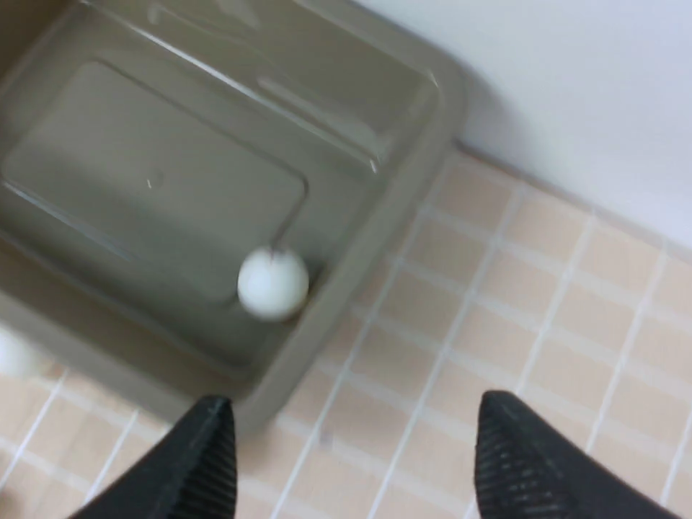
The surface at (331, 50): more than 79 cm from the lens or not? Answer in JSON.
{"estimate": false}
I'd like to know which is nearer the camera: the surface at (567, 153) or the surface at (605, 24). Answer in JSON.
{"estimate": "surface at (605, 24)"}
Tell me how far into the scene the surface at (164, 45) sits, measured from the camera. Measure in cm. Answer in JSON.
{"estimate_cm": 43}
